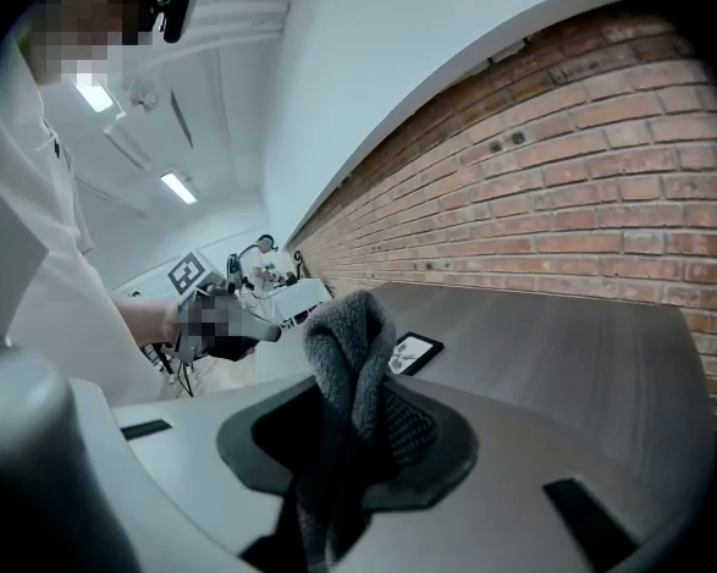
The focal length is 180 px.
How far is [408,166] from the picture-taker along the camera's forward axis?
679 mm

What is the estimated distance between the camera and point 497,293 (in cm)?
53.8

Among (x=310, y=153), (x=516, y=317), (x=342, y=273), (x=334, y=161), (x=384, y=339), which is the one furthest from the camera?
(x=342, y=273)

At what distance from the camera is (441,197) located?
620 millimetres

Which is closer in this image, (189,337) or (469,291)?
(189,337)

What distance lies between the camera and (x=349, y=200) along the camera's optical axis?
1.167 meters

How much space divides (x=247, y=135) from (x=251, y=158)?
0.627m

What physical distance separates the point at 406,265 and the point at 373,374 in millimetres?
901

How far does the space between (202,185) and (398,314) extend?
4279 millimetres

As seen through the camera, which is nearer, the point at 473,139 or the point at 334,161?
the point at 473,139

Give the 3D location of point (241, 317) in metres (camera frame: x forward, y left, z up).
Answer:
(0.222, 0.158, -0.042)

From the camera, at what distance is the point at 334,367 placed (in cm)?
8.8

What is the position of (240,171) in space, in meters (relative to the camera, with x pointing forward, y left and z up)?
(2.827, 2.262, 2.201)

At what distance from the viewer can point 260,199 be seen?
366.8 cm

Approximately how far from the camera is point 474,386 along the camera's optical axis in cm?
27.7

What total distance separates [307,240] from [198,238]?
9.703 feet

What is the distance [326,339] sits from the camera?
3.62 inches

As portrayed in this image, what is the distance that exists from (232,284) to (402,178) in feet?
2.523

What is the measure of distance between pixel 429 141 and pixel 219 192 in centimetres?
448.3

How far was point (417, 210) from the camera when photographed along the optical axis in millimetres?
743

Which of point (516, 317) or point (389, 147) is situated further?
point (389, 147)

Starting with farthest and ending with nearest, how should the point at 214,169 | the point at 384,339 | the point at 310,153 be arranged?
1. the point at 214,169
2. the point at 310,153
3. the point at 384,339

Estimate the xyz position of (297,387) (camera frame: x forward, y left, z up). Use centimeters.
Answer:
(7.5, 2.7, -4.6)
